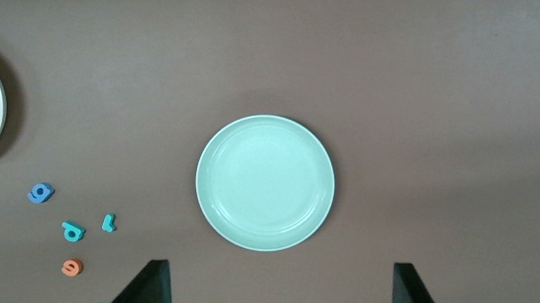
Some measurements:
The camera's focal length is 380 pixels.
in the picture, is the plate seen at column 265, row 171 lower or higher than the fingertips In the picture, the plate seen at column 265, row 171 appears higher than the fingertips.
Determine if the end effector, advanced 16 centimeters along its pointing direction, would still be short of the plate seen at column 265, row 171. yes
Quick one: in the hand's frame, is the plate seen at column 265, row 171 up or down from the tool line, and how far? Move 43 millimeters down.
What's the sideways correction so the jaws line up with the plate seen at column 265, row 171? It comes to 52 millimeters to the left.
